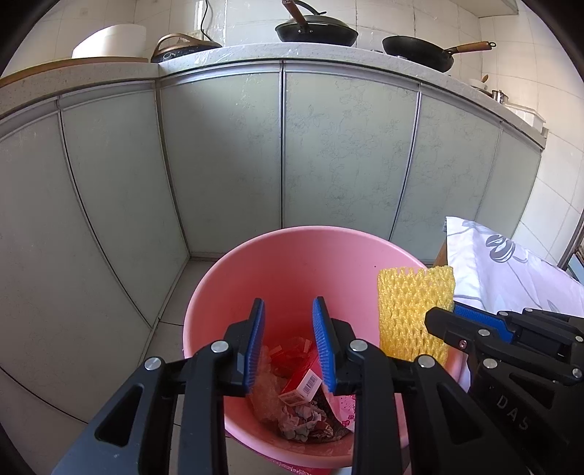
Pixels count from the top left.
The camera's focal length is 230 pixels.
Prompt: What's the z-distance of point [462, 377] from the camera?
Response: It's 0.11 m away.

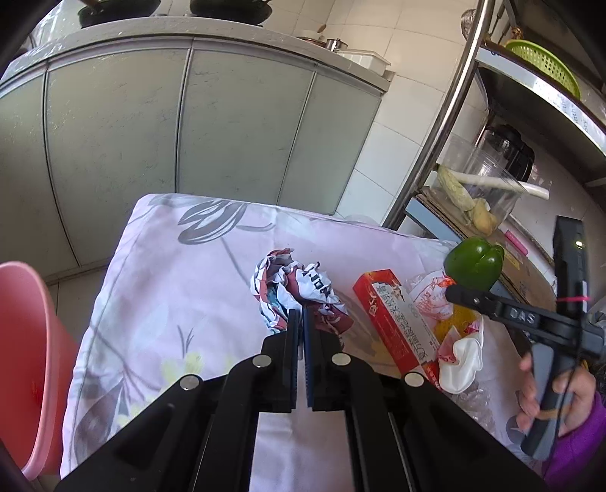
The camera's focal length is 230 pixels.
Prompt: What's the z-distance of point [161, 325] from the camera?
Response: It's 0.15 m away.

